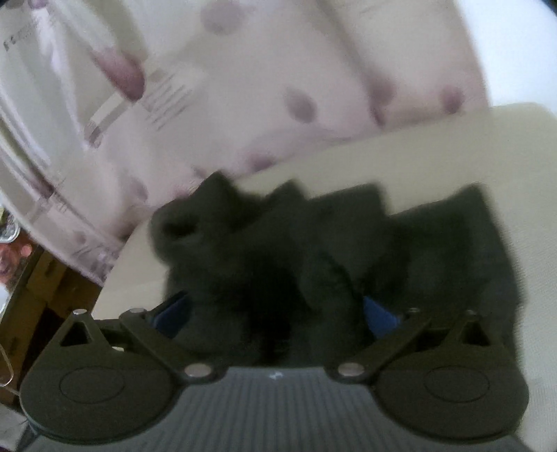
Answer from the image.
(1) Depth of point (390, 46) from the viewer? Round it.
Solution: Roughly 29 cm.
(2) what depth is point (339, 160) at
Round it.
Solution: About 44 cm from the camera.
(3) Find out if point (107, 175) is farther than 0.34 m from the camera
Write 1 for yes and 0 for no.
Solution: 1
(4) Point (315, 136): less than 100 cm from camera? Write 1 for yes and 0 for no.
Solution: 1
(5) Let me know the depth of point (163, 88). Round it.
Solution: 38 cm.
